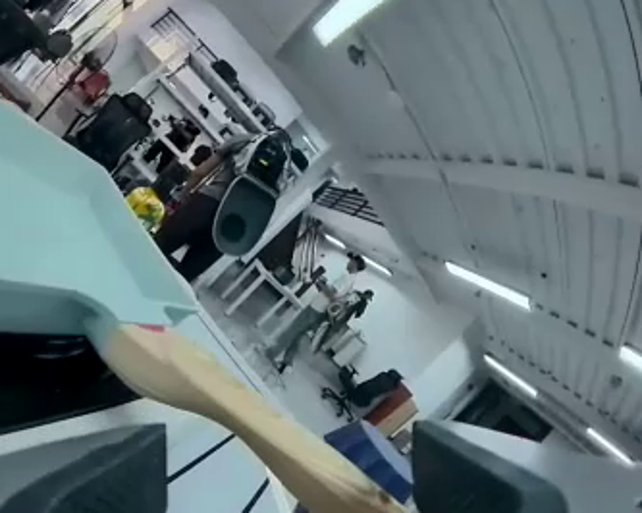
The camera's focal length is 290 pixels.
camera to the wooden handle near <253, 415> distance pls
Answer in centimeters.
approx. 9.5 centimeters
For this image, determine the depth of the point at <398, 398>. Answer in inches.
approx. 166.0 inches
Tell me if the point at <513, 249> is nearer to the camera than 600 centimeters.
yes
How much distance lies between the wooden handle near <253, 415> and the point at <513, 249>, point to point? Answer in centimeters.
approx. 354.5 centimeters
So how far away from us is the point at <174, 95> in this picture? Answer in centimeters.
approx. 269.3 centimeters
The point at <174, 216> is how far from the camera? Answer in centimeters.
approx. 152.6 centimeters
